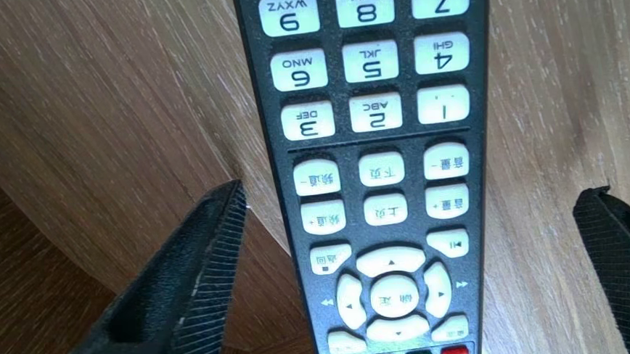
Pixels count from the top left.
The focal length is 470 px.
i need the depth for the surface at <118, 351>
[metres] No need to be exact. Number only.
=> 0.07
Is distance camera to the surface at <1, 347> smaller than 0.09 metres? (Y/N)
=> N
How far away does the surface at <538, 276> sit from the point where this was shot, in metres? No need to be exact. Number only.
=> 0.14
At what distance from the camera does the surface at <541, 191> appear, in metres? No need to be exact. Number only.
=> 0.13
I need to know: is the surface at <75, 43> nearer the camera than the surface at <276, 260> is? (Y/N)
=> Y
